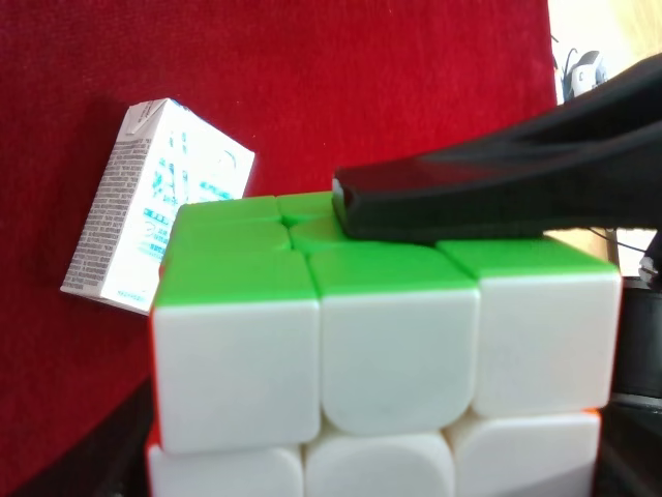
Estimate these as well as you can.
distance camera the spot at <38, 36>
A) 0.460 metres
B) 0.673 metres
C) 0.314 metres
D) 0.215 metres
Answer: C
Measure how far the spot at <248, 21> and the spot at <501, 259> are from each other.
A) 0.378 metres
B) 0.642 metres
C) 1.853 metres
D) 1.091 metres
Answer: A
Where along the depth axis is the spot at <464, 478>, counting from the camera?
A) 0.077 metres
B) 0.158 metres
Answer: A
For this image, determine the depth of the spot at <501, 259>.
A) 0.074 metres
B) 0.153 metres
C) 0.051 metres
D) 0.106 metres
Answer: A
What depth would a depth sensor at the camera report for the spot at <248, 21>?
A) 0.285 metres
B) 0.413 metres
C) 0.866 metres
D) 0.598 metres
Answer: B
does the spot at <293, 392> sit further than 0.15 metres away from the lens
A) Yes
B) No
Answer: B
